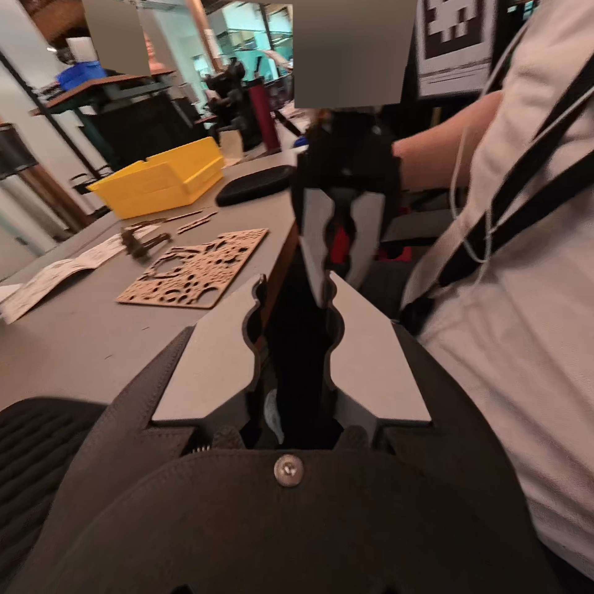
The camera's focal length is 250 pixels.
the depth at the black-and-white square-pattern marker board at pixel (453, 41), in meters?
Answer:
0.494
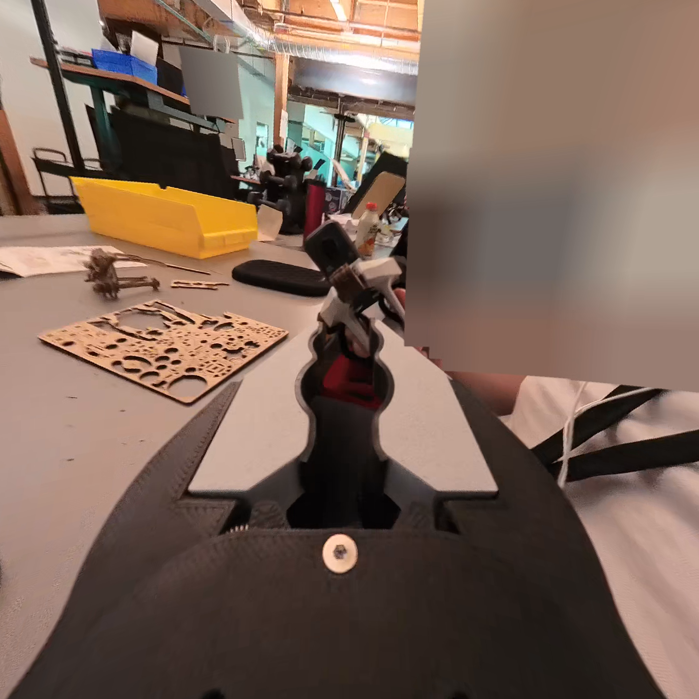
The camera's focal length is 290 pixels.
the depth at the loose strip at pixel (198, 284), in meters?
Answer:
0.480
